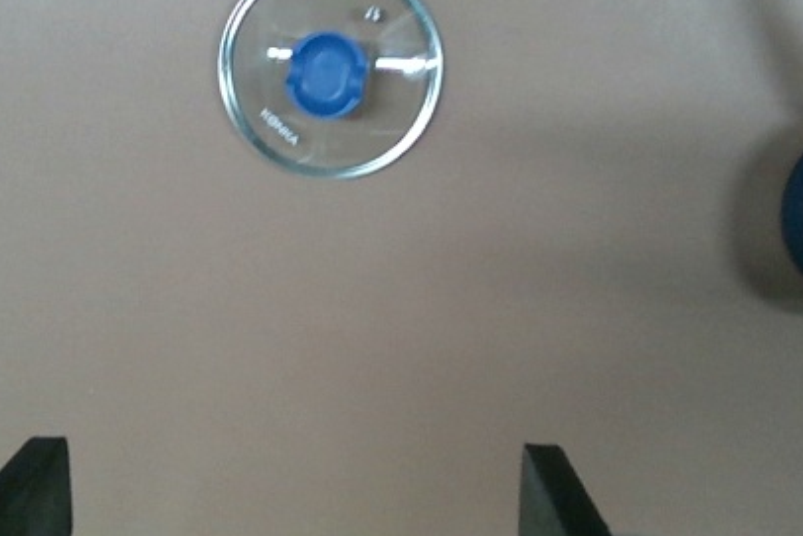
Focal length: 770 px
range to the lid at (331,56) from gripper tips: 41 cm
